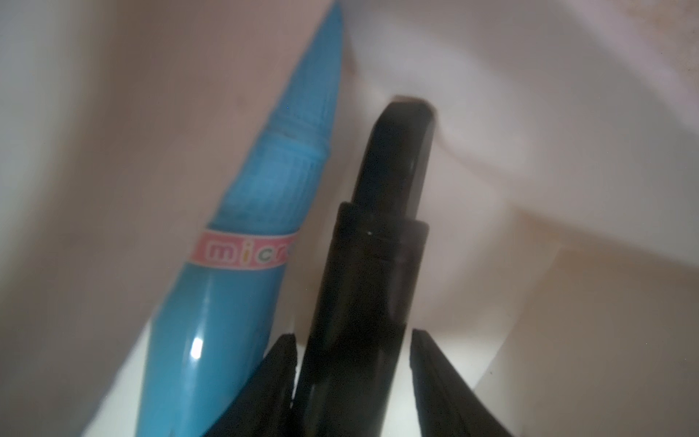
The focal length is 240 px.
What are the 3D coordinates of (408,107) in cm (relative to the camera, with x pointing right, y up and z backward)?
(1.9, 3.4, -8.3)

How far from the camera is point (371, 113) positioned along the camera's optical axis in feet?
0.297

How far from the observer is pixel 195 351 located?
68 mm

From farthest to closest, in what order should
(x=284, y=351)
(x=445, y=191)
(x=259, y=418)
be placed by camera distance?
(x=445, y=191) > (x=284, y=351) > (x=259, y=418)

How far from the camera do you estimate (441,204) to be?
106mm

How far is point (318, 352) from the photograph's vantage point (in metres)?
0.081

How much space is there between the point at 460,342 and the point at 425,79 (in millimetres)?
109

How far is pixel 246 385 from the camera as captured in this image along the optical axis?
68 millimetres

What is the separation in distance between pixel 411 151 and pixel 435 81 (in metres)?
0.020

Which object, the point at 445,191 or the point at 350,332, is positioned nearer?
the point at 350,332

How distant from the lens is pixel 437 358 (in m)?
0.077

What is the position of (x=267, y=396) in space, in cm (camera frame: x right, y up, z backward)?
(-2.2, -4.5, -6.5)

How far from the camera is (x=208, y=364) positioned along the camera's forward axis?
69 mm

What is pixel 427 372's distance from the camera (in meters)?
0.076

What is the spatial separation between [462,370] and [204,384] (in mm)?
113

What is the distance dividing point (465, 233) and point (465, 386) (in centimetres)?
5.8

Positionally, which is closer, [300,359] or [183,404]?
[183,404]
